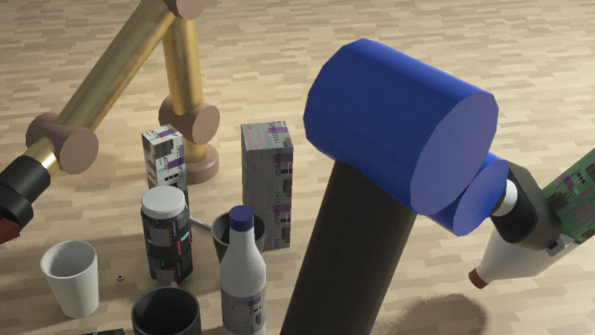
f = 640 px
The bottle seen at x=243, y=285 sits 79.6cm from the camera.
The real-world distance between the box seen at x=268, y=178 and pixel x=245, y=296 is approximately 21.2cm.
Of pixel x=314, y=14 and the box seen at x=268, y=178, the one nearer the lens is the box seen at x=268, y=178.
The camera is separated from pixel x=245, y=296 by 80.8cm.
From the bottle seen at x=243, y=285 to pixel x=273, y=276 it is 20.5cm.
